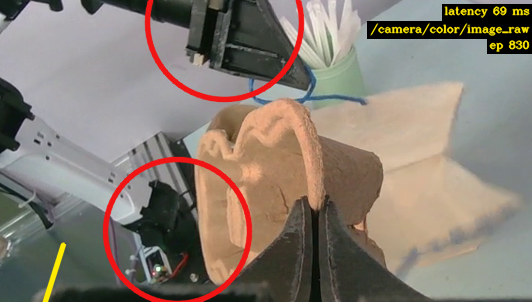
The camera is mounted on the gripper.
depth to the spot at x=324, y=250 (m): 0.095
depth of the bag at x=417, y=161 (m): 0.675
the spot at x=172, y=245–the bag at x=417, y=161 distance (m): 0.443
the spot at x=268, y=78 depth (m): 0.361
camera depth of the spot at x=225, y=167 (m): 0.208
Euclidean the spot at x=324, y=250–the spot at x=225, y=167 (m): 0.119
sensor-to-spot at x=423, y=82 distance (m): 0.775
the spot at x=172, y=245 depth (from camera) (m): 0.712
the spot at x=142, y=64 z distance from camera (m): 0.867
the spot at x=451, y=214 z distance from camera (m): 0.597
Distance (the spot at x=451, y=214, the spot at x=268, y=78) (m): 0.404
